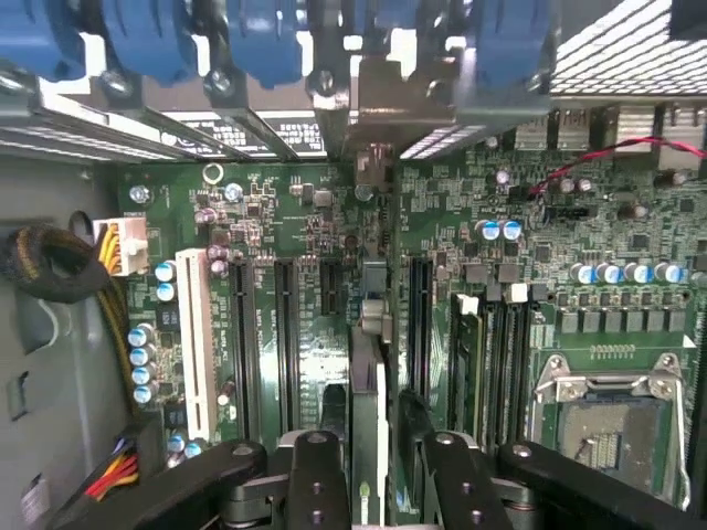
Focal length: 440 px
Query: Locate the green motherboard and estimate the distance from the camera (cm).
Result: x=309, y=239, 19.8 cm
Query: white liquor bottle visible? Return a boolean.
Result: false
